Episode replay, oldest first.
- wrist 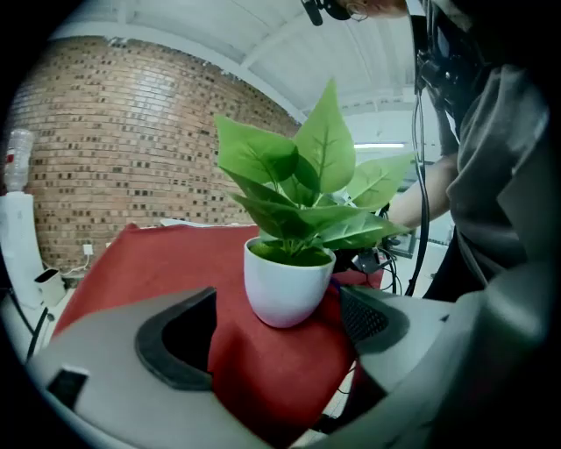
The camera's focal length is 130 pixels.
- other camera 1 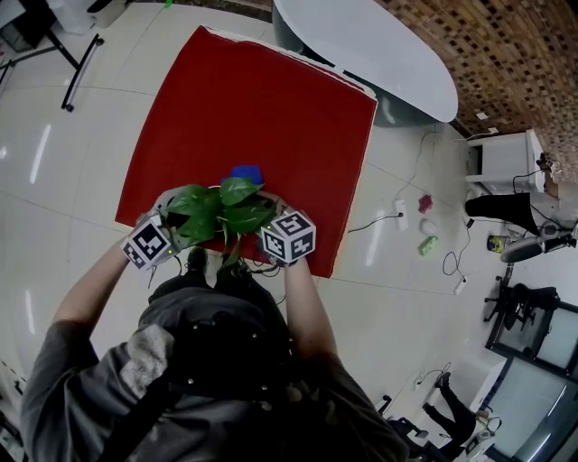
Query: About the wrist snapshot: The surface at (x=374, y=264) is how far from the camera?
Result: 0.223 m
